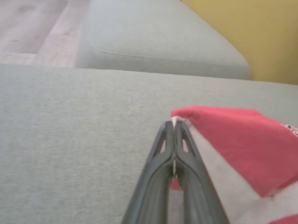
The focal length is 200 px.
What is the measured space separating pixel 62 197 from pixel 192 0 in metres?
1.351

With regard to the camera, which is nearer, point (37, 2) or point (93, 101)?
point (93, 101)

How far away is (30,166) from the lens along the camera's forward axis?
203 mm

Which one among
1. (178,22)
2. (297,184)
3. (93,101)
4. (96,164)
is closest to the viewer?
(297,184)

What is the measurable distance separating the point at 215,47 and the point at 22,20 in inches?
56.40

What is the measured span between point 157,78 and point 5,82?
9.52 inches

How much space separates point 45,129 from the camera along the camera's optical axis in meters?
0.241

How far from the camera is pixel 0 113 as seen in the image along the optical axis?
10.06 inches

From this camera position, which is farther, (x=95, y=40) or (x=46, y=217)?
(x=95, y=40)

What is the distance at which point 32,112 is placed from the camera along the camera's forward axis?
262mm

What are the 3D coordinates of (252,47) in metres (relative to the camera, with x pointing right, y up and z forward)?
(0.386, 0.241, 0.689)

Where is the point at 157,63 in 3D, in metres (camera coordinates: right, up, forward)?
(0.024, 0.137, 0.551)

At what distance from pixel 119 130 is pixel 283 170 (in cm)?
18.0

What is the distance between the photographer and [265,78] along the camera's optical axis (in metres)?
0.644

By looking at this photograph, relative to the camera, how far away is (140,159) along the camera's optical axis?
221mm

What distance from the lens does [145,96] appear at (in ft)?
1.043

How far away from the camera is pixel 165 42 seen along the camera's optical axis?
23.15 inches

